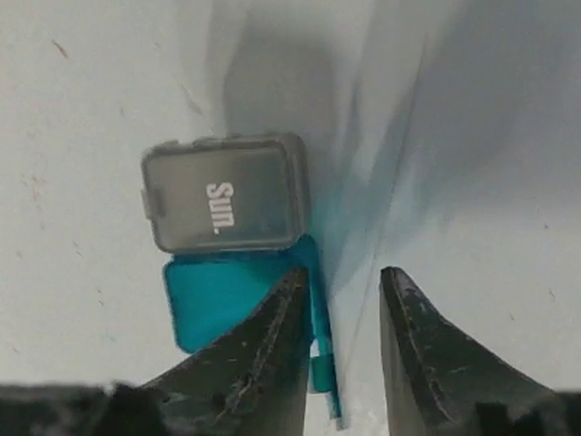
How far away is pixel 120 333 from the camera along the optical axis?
0.760 ft

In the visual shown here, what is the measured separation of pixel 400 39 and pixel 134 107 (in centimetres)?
9.0

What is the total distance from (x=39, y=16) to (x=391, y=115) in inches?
4.89

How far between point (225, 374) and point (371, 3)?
10.2 centimetres

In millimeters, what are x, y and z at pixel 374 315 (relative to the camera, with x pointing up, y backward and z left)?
(-27, -175, -24)

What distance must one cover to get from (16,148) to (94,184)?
37mm

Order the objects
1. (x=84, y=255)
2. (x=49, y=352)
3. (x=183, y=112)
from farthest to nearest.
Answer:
(x=49, y=352), (x=84, y=255), (x=183, y=112)

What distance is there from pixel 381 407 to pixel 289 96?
0.094 meters

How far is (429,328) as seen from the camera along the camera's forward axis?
0.334 ft

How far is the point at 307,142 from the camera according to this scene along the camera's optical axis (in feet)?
0.558

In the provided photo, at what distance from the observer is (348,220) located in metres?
0.171

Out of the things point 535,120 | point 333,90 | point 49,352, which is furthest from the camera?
point 49,352

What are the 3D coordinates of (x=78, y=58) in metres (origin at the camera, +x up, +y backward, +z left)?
(0.051, -0.204, 0.067)

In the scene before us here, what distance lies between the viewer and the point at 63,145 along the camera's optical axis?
21.8cm

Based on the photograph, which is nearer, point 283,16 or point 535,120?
point 535,120

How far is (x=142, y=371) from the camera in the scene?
23.1 cm

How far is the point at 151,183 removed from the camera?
0.159 m

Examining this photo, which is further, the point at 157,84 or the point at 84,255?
the point at 84,255

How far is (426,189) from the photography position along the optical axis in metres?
0.156

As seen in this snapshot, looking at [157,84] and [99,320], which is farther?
[99,320]

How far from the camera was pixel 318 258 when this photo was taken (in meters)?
0.175

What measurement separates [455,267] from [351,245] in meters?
0.030

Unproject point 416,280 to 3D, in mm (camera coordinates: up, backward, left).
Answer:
(-17, -165, -34)
